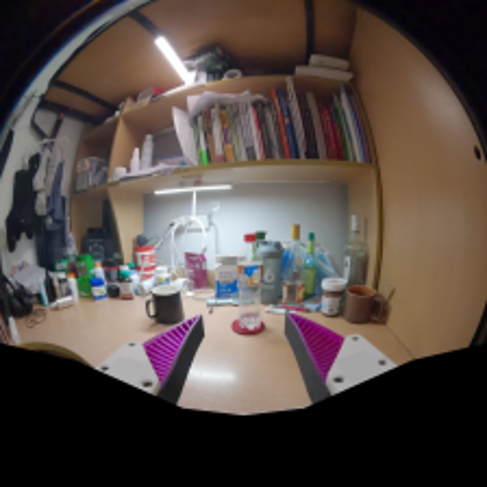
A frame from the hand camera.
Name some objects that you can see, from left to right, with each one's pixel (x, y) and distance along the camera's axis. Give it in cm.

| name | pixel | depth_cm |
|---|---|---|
| red white container | [144, 255] | 80.3 |
| black mug | [166, 298] | 48.2 |
| pink pouch | [194, 264] | 79.7 |
| book | [207, 122] | 57.1 |
| book | [216, 118] | 56.0 |
| book | [251, 155] | 58.1 |
| gray shaker bottle | [270, 253] | 62.9 |
| book | [272, 135] | 55.7 |
| book | [283, 103] | 51.5 |
| book | [301, 142] | 50.4 |
| green glass bottle | [309, 268] | 65.5 |
| book | [309, 131] | 52.5 |
| book | [311, 105] | 49.4 |
| clear glass bottle | [355, 251] | 57.4 |
| brown mug | [364, 305] | 44.1 |

